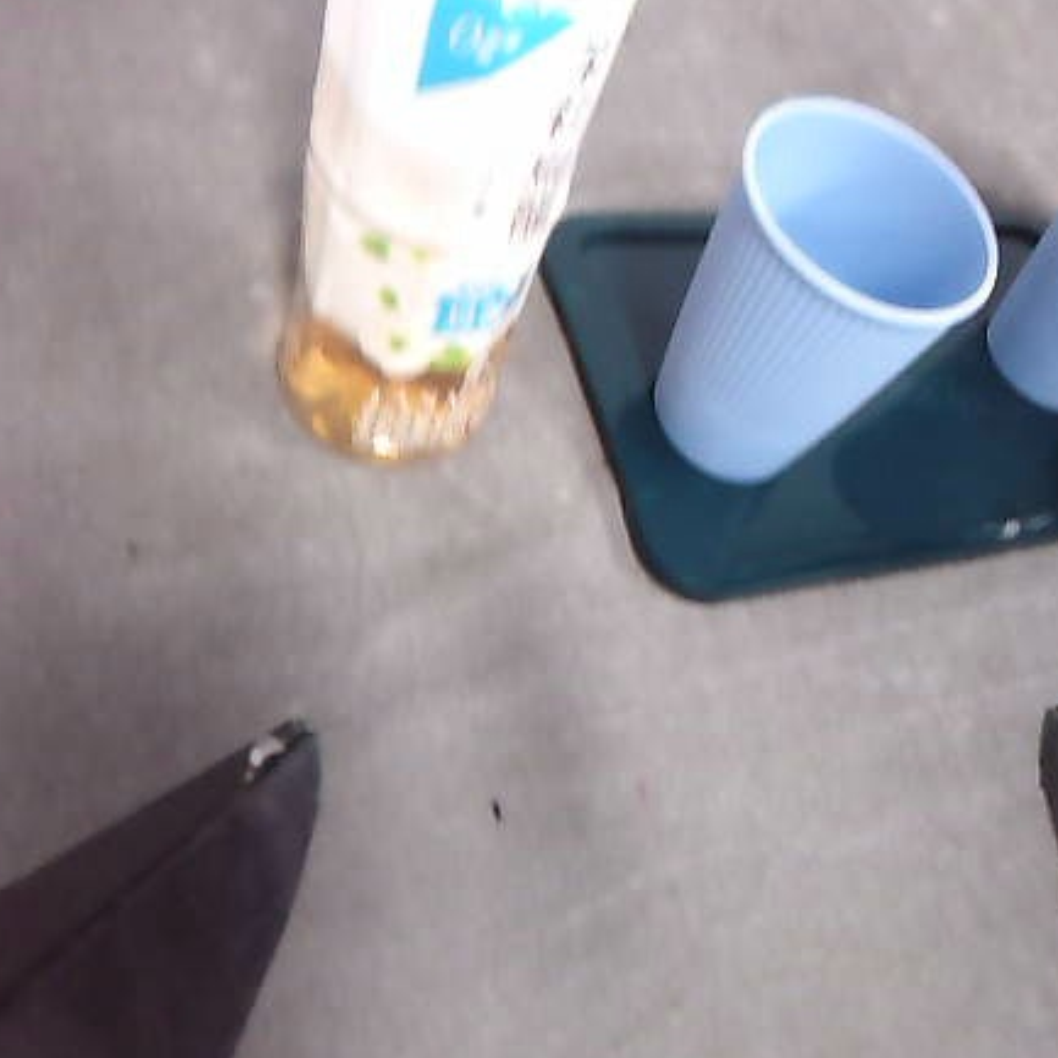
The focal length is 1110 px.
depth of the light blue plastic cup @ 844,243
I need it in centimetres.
37.0 centimeters
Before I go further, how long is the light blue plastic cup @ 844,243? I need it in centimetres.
12.3 centimeters
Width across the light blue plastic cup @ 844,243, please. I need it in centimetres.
7.3 centimeters
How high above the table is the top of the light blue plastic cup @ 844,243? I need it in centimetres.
11.1 centimeters
